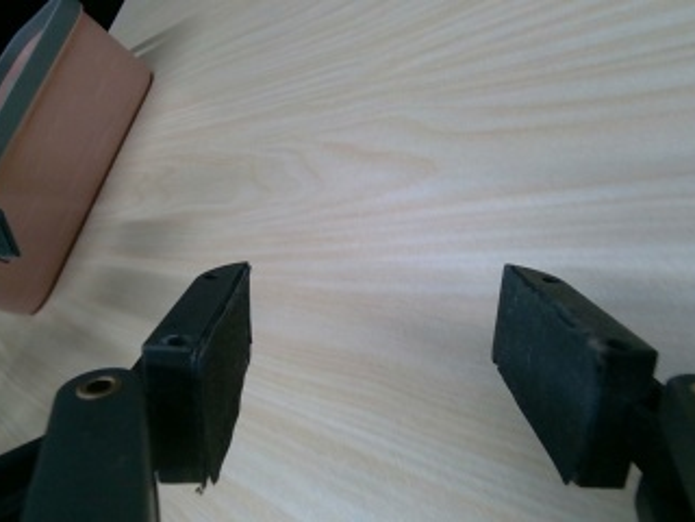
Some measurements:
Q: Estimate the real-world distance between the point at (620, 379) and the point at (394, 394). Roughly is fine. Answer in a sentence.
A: The Euclidean distance from the point at (620, 379) to the point at (394, 394) measures 92 mm.
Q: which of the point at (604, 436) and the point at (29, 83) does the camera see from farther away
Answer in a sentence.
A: Between the point at (29, 83) and the point at (604, 436), the one that lies farther from the camera is the point at (29, 83).
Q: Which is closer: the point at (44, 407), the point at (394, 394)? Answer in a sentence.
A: Of the point at (44, 407) and the point at (394, 394), the camera is closer to the point at (394, 394).
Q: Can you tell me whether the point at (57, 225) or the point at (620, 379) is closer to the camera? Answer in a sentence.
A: Measured from the camera, the closer of the point at (57, 225) and the point at (620, 379) is the point at (620, 379).
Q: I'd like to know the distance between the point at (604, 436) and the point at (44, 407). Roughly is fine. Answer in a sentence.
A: The direct distance between the point at (604, 436) and the point at (44, 407) works out to 344 mm.
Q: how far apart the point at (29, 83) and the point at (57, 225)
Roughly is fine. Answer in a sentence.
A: In the real scene, the point at (29, 83) and the point at (57, 225) are separated by 108 mm, point to point.
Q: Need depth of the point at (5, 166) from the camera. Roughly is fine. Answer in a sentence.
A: The estimated depth of the point at (5, 166) from the camera is 338 mm.
